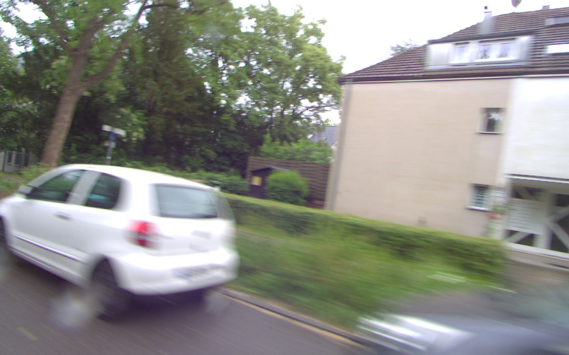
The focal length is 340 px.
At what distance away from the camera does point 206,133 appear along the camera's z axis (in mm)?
21832

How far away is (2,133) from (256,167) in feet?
63.6

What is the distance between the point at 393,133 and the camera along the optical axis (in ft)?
45.7

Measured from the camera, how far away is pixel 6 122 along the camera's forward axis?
22.9 metres

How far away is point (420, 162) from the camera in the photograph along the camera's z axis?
1325 cm

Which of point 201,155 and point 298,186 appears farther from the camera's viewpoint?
point 201,155

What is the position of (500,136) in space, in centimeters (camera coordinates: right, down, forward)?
(746, -135, 1190)

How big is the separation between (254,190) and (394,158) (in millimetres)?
7110

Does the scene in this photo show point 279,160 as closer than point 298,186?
No

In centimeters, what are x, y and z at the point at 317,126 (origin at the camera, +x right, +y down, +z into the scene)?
(275, -412, 2861)

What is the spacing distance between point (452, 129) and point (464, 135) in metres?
0.47

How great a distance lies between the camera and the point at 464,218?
40.2ft

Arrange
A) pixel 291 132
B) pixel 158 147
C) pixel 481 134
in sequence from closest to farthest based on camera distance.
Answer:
pixel 481 134
pixel 158 147
pixel 291 132

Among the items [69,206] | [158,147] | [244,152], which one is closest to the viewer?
[69,206]

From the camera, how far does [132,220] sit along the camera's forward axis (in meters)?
3.40

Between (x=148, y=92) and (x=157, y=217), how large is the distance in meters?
16.8

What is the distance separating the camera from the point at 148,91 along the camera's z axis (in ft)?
60.4

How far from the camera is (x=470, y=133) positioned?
12435 millimetres

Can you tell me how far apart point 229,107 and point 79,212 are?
17.1m

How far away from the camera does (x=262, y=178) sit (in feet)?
56.6

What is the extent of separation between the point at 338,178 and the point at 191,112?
9882 millimetres

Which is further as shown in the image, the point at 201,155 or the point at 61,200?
the point at 201,155

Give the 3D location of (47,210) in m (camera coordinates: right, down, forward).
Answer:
(-2.83, 0.38, 4.06)
